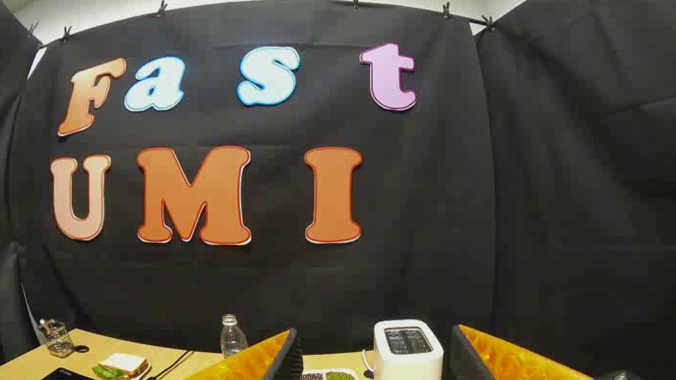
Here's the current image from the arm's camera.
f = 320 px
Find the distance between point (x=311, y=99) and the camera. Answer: ~0.887 metres
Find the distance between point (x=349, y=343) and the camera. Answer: ~0.830 metres
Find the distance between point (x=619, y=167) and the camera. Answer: ~0.487 metres
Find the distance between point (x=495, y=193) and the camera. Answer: ~0.928 metres
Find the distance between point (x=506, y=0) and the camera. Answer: ~1.282 metres
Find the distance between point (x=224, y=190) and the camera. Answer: ~0.822 metres
